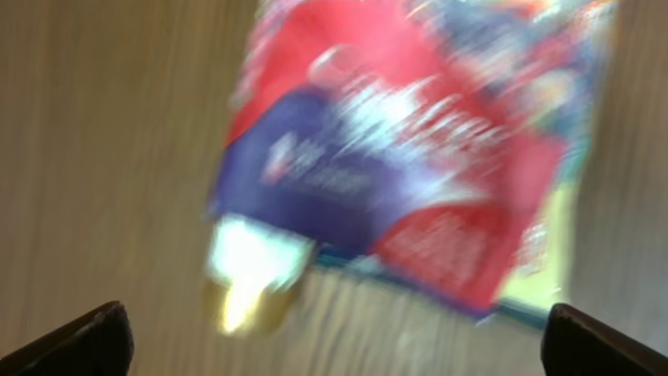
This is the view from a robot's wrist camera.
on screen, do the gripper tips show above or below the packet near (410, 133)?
below
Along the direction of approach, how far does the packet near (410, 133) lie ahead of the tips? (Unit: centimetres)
9.2 centimetres
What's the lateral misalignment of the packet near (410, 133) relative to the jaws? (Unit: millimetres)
30 millimetres right
